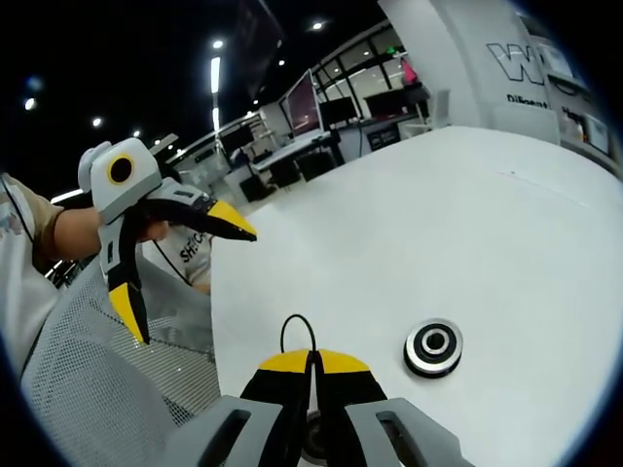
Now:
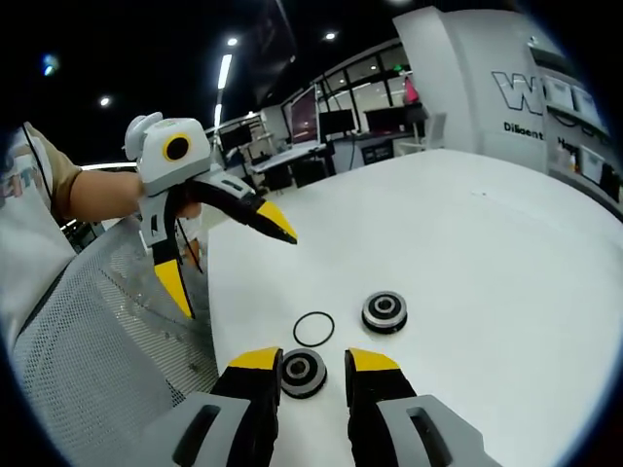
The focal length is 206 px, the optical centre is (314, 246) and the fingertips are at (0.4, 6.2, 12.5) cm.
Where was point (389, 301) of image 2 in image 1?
[439, 335]
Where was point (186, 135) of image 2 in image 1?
[127, 155]
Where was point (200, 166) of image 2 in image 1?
[149, 183]
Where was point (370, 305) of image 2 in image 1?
[416, 339]
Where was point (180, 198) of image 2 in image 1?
[141, 220]
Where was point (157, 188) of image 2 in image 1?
[111, 214]
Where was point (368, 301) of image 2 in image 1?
[413, 333]
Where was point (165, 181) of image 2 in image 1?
[118, 206]
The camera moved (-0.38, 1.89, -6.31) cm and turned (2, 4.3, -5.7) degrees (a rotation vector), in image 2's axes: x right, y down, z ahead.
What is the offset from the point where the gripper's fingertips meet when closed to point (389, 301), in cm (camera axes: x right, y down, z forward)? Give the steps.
Same point in image 1: (439, 335)
Lens distortion: too large to triangulate
Depth ≈ 18.0 cm
Right of the camera ≈ 7.1 cm
Down from the camera ≈ 5.1 cm
From the fingertips = (right, down, depth) - fingertips = (7.1, 5.1, 18.0) - (0.4, 6.2, 12.5) = (6.7, -1.1, 5.5) cm
Between the fingers? no
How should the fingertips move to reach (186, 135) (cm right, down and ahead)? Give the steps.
Same point in image 1: (127, 155)
Lens distortion: too large to triangulate
Depth ≈ 14.2 cm
Right of the camera ≈ -11.7 cm
Down from the camera ≈ -10.2 cm
From the fingertips = (right, down, depth) - fingertips = (-11.7, -10.2, 14.2) - (0.4, 6.2, 12.5) = (-12.1, -16.4, 1.7) cm
Between the fingers? no
